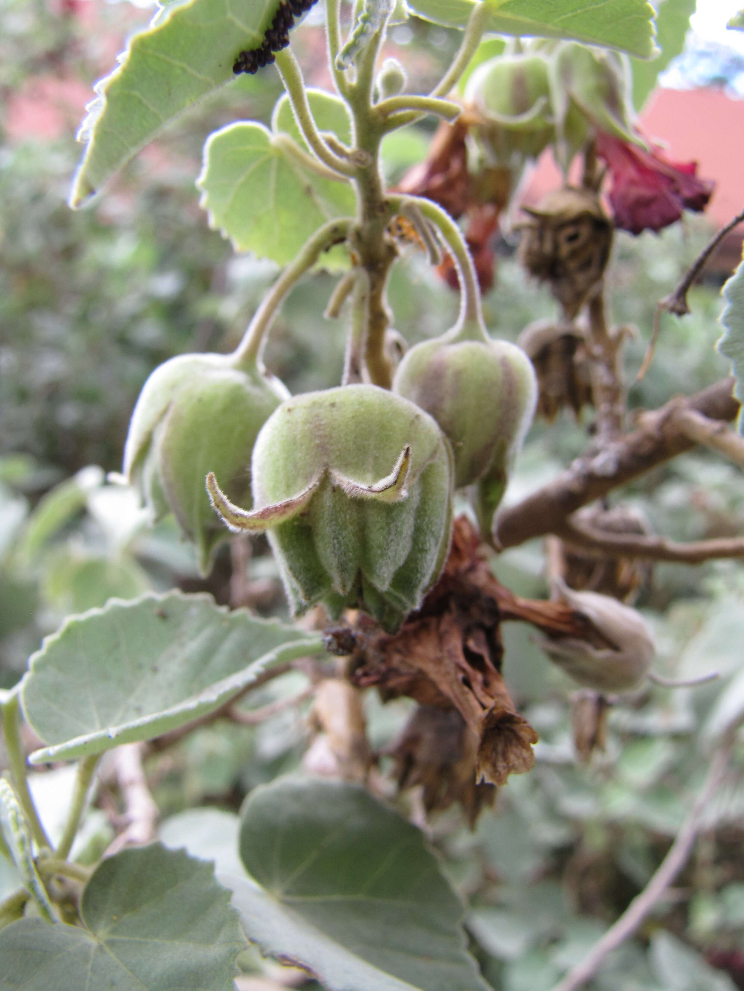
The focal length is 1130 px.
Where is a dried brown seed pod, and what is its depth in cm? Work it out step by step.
Location: (567, 245)
Endpoints: (566, 186), (569, 319)
Size in the image = sqrt((569 - 566)^2 + (319 - 186)^2) = 133 px
Actual size: about 1.6 cm
Depth = focal length * actual size / size in the image = 1130 * 1.6 / 133 = 13.6 cm
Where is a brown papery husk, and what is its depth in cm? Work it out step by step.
Location: (462, 656)
Endpoints: (456, 521), (496, 783)
Size in the image = sqrt((496 - 456)^2 + (783 - 521)^2) = 265 px
Actual size: about 2.6 cm
Depth = focal length * actual size / size in the image = 1130 * 2.6 / 265 = 11.1 cm
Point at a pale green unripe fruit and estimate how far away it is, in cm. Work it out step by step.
Location: (350, 501)
Endpoints: (316, 394), (392, 629)
Size in the image = sqrt((392 - 316)^2 + (629 - 394)^2) = 247 px
Actual size: about 2.1 cm
Depth = focal length * actual size / size in the image = 1130 * 2.1 / 247 = 9.6 cm
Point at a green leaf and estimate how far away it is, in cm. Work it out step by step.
Location: (145, 669)
Endpoints: (26, 708), (318, 639)
Size in the image = sqrt((318 - 26)^2 + (708 - 639)^2) = 300 px
Actual size: about 3.1 cm
Depth = focal length * actual size / size in the image = 1130 * 3.1 / 300 = 11.7 cm
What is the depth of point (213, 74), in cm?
9.0
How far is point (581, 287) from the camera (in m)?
0.13
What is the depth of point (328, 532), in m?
0.10
